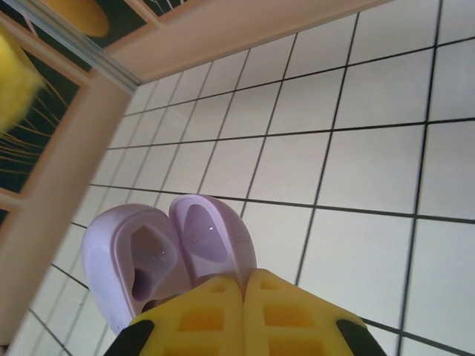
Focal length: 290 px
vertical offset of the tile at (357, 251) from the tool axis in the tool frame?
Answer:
down by 11.5 centimeters
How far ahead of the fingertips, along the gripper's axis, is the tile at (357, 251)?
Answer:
around 15.5 centimeters
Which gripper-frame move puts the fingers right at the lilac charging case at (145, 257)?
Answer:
left by 2.8 centimeters, up by 1.5 centimeters, back by 0.3 centimeters
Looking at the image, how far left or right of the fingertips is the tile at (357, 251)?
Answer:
right by 11.4 centimeters
